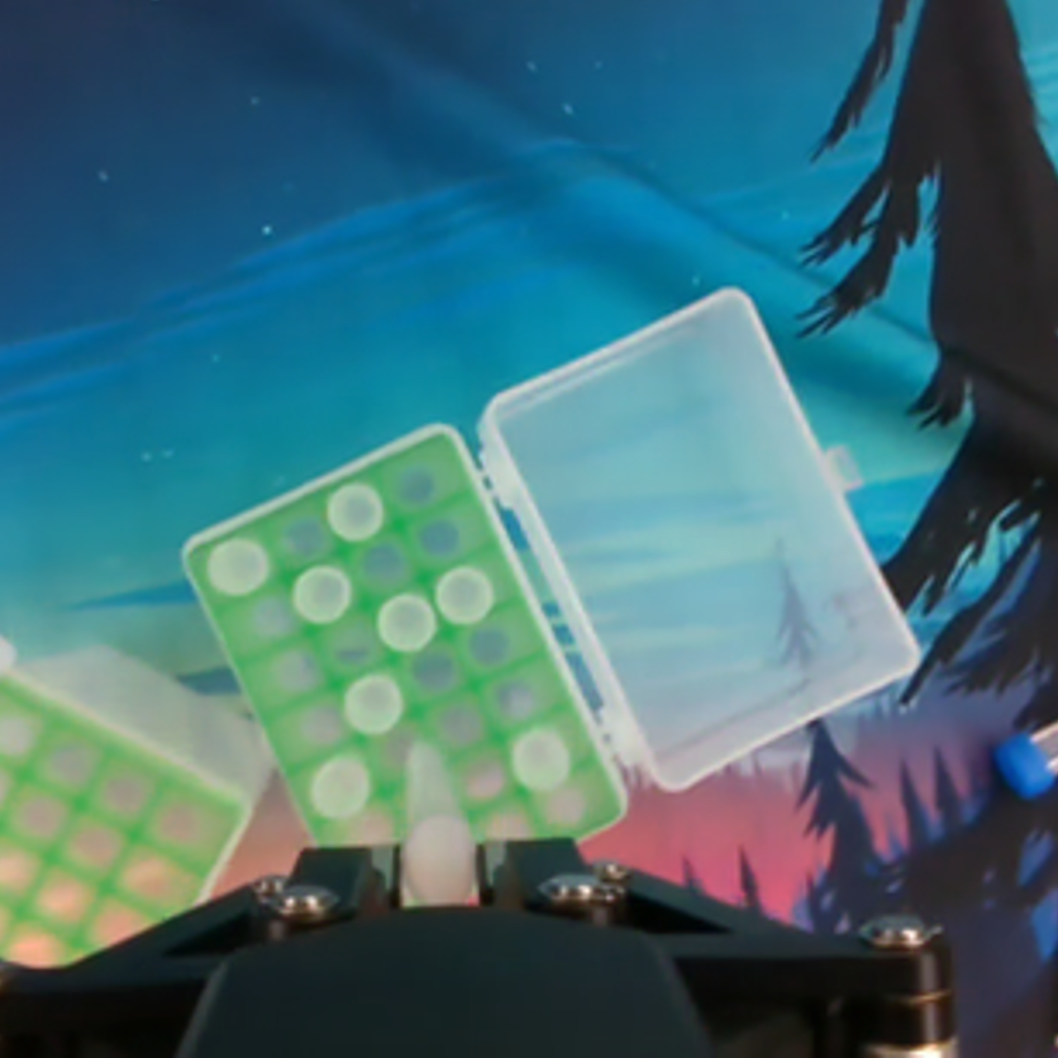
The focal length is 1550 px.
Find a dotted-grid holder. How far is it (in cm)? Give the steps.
Position in the image: (360, 580)
Endpoints: (270, 741), (542, 614)
Apparent size = √((542 − 270)² + (741 − 614)²) = 300 px
True size ≈ 8.5 cm
Distance from the camera = focal length × true size / apparent size = 1550 × 8.5 / 300 = 43.9 cm
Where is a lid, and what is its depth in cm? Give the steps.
Position in the image: (666, 487)
Endpoints: (604, 354), (785, 733)
Apparent size = √((785 − 604)² + (733 − 354)²) = 420 px
True size ≈ 15.5 cm
Distance from the camera = focal length × true size / apparent size = 1550 × 15.5 / 420 = 57.2 cm
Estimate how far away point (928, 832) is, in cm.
57.6
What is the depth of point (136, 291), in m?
0.577
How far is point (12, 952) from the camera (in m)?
0.440
